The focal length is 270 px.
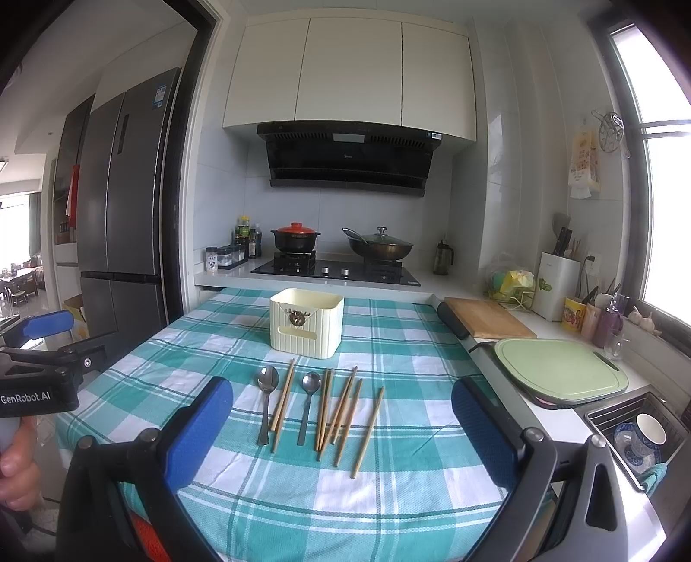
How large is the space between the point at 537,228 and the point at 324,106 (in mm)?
1084

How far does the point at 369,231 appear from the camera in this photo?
153.5cm

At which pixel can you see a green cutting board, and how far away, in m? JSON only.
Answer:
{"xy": [562, 372], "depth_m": 0.421}

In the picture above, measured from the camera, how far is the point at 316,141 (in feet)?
3.952

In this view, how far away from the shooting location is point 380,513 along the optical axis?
24.2 centimetres

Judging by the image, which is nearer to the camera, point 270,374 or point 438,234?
point 270,374

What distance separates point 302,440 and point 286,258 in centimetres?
103.1

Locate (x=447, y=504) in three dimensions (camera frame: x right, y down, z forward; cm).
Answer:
(13.7, 26.5, 24.6)

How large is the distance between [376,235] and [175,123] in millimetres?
1109

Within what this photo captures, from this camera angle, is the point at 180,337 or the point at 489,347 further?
the point at 180,337

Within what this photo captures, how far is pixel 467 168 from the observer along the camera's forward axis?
1.160m

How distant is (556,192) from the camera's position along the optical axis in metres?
0.774

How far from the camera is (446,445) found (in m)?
0.356

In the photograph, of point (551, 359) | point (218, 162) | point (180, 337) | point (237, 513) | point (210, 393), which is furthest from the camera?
point (218, 162)

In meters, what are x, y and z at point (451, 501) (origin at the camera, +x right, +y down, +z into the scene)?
(0.145, 0.265, 0.251)

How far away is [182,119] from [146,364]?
0.989 meters

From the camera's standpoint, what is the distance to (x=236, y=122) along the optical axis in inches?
40.59

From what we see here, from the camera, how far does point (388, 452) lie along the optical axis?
35.0 centimetres
